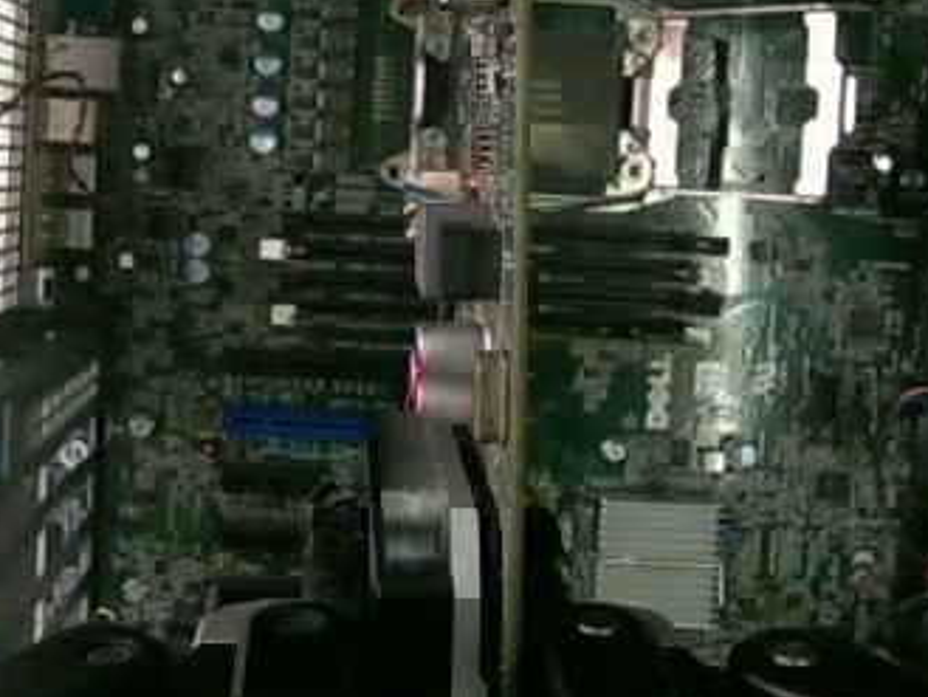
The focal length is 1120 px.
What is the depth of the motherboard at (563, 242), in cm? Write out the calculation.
Physical span ≈ 29.7 cm
Endpoints: (47, 225), (912, 254)
Apparent span = √((912 - 47)² + (254 - 225)²) = 865 px
Depth = focal length · physical span / apparent span = 1120 · 29.7 / 865 = 38.5 cm
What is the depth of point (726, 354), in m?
0.39
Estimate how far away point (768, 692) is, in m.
0.10
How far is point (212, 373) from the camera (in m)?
0.39
